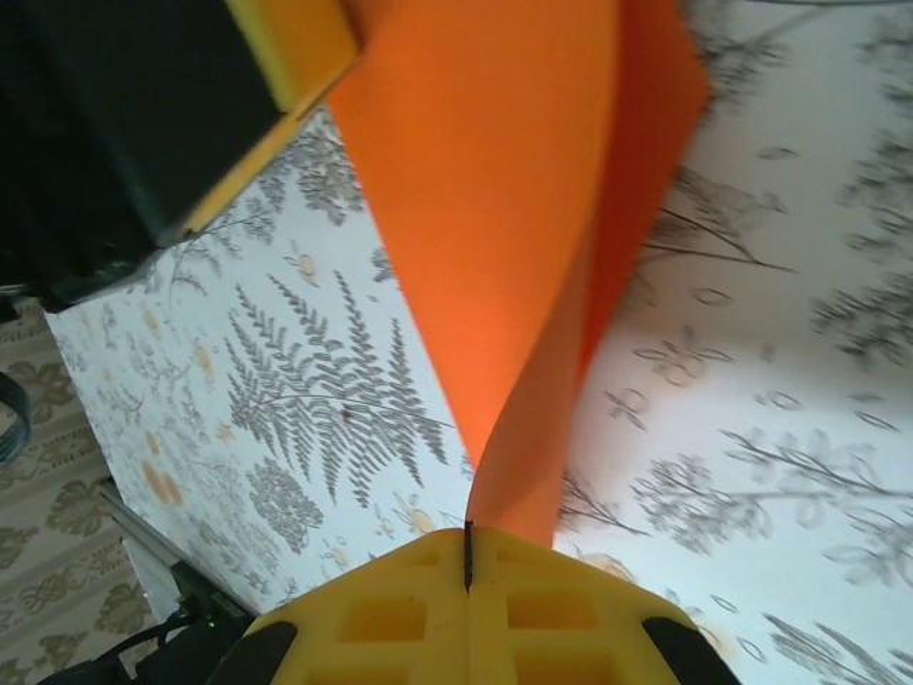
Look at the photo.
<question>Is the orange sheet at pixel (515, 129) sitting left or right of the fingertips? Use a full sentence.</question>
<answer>From the hand's current position, the orange sheet at pixel (515, 129) is to the right.</answer>
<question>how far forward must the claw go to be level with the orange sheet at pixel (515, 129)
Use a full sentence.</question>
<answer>Only counting the approach direction, the orange sheet at pixel (515, 129) is forward of the fingertip plane by 5.7 cm.</answer>
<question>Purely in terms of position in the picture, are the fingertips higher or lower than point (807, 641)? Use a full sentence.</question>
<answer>In the picture, the fingertips appear higher than point (807, 641).</answer>
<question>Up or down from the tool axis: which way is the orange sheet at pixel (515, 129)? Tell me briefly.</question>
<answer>You'd move up.</answer>
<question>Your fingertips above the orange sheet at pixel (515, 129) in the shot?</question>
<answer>No.</answer>
